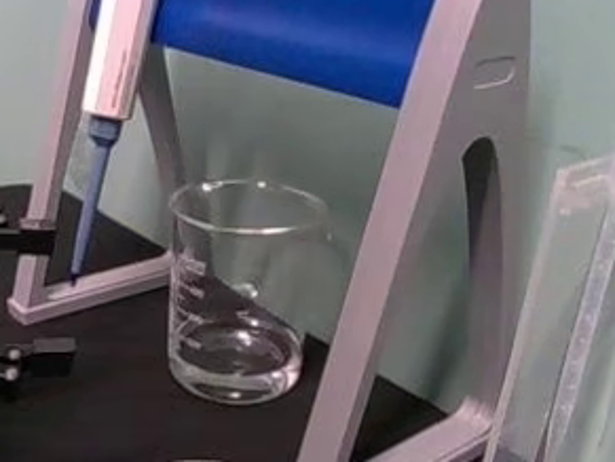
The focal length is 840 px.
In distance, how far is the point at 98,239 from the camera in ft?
2.359

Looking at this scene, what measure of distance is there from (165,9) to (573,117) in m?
0.224

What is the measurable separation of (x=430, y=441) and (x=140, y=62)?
26.9 cm

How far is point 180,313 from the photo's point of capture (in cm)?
49.6

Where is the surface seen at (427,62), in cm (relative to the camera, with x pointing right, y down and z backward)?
(4.7, -6.7, -35.5)

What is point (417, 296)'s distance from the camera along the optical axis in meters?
0.529

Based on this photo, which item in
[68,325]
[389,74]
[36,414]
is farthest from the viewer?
[68,325]

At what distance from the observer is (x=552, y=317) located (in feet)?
1.293

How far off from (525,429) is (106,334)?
0.286m

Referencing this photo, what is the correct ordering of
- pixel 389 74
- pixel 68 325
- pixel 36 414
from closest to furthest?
pixel 389 74
pixel 36 414
pixel 68 325

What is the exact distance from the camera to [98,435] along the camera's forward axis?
0.455 meters

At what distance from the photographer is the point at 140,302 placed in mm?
618

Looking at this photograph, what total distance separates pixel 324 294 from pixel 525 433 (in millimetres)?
202

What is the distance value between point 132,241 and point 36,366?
0.391 m

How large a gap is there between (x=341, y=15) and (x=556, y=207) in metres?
0.128

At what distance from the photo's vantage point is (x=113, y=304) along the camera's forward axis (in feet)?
2.000

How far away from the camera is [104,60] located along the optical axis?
47.7 centimetres

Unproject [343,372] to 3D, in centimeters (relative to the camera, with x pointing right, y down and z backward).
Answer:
(1.6, 6.4, -38.0)

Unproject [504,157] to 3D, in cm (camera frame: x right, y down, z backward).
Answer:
(8.5, -3.2, -39.5)

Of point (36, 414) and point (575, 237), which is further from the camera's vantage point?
point (36, 414)

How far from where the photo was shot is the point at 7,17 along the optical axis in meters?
0.850

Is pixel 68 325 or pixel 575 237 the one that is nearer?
pixel 575 237
